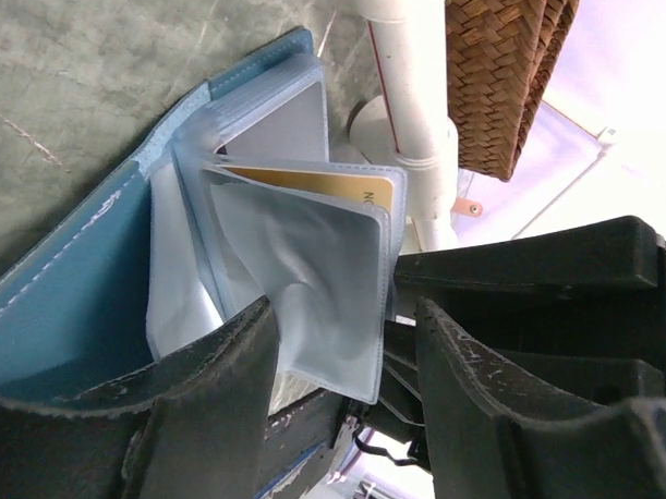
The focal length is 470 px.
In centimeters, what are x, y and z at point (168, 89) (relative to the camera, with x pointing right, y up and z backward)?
(-4.7, 4.6, -13.8)

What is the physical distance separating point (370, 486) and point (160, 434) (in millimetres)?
875

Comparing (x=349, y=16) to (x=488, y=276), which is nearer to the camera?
(x=488, y=276)

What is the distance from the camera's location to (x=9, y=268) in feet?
0.38

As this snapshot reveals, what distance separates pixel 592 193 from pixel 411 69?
2.293 feet

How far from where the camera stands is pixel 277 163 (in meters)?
0.13

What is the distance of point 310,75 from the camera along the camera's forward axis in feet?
0.58

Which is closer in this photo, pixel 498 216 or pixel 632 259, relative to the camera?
pixel 632 259

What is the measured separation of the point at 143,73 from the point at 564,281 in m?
0.13

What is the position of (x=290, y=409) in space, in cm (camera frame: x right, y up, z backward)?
(-3.0, -11.5, -34.1)

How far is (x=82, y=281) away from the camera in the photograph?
12.7 cm

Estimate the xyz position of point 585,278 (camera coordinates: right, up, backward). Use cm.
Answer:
(7.6, -0.9, -13.5)

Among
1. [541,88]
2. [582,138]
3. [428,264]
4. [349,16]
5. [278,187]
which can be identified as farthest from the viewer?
[582,138]

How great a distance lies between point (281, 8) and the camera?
0.552 feet

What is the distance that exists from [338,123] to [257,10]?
89 mm

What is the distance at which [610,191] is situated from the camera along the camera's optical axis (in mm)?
722

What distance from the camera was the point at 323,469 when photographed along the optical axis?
49.0cm

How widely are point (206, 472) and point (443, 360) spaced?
0.05 meters

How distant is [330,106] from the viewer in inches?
8.99

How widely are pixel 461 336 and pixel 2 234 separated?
0.351 ft

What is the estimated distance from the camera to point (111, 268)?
0.437 ft

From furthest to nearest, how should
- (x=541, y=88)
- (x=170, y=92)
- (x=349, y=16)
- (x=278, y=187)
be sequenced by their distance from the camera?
1. (x=541, y=88)
2. (x=349, y=16)
3. (x=170, y=92)
4. (x=278, y=187)

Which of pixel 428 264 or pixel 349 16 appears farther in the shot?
pixel 349 16
